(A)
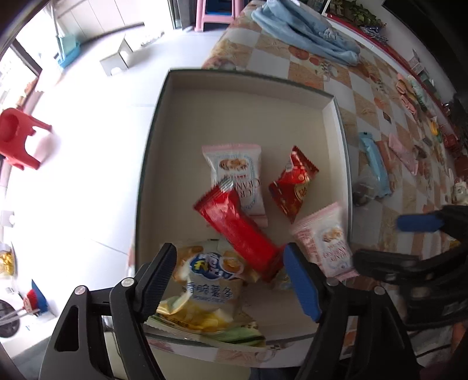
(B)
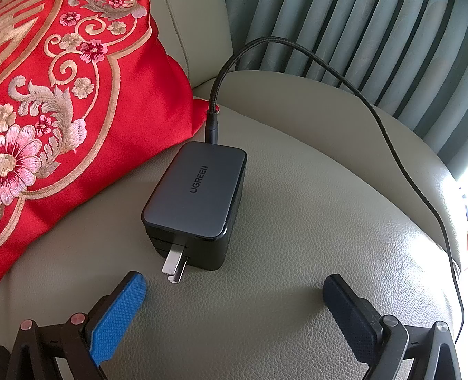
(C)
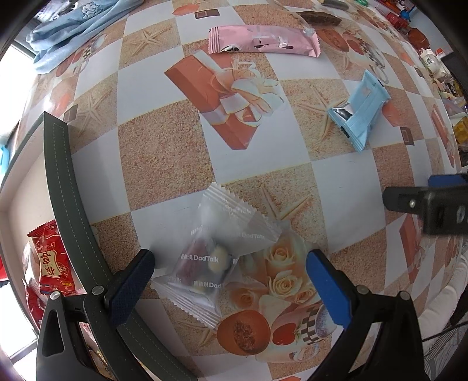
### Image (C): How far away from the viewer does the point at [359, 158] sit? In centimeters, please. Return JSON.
{"value_cm": 11.7}

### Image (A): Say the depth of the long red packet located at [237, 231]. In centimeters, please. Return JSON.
{"value_cm": 14.6}

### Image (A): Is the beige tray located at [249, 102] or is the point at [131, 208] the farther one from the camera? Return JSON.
{"value": "point at [131, 208]"}

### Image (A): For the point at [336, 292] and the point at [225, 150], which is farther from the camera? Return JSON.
{"value": "point at [225, 150]"}

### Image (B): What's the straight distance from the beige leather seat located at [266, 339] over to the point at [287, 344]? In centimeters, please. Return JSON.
{"value_cm": 1.2}

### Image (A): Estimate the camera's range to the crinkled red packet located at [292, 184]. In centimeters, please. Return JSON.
{"value_cm": 17.3}

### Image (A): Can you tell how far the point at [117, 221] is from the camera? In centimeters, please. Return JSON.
{"value_cm": 90.4}

